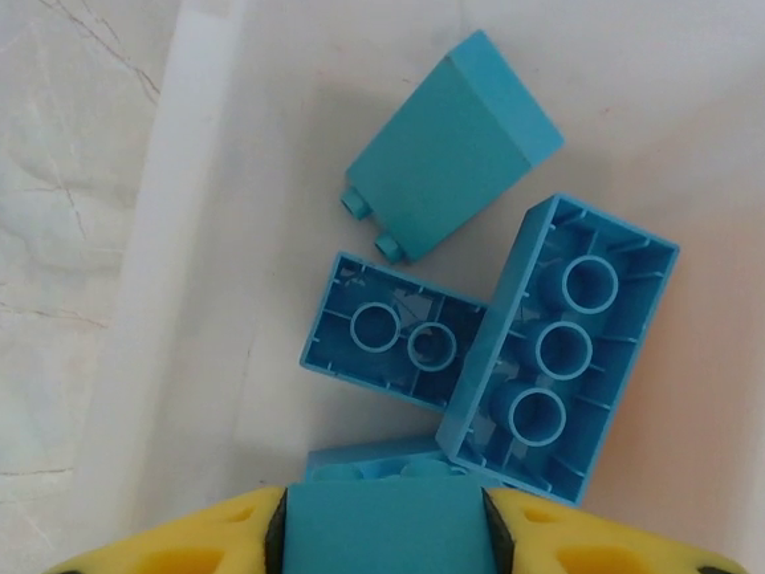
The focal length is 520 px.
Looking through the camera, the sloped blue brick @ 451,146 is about 12.1 cm away.
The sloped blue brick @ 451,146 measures 3.1 cm across.
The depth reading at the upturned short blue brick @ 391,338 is 13.2 cm.
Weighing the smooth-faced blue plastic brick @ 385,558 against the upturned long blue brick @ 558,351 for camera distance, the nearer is the smooth-faced blue plastic brick.
